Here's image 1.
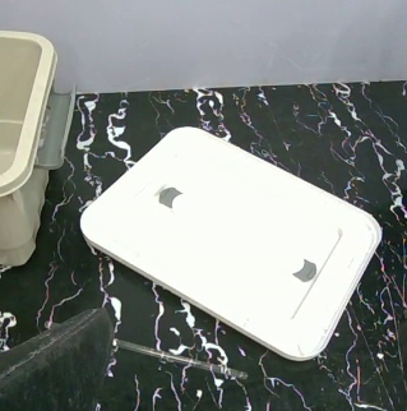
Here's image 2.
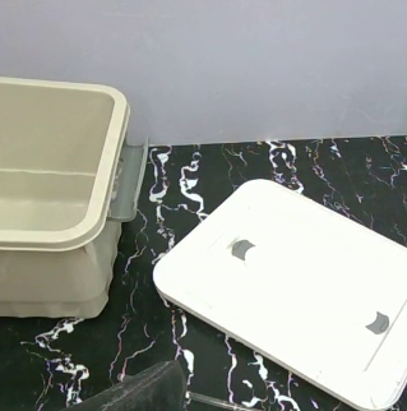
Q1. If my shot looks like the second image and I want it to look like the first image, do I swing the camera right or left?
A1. right

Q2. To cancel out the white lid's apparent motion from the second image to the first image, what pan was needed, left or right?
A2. left

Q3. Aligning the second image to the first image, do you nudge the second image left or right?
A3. left

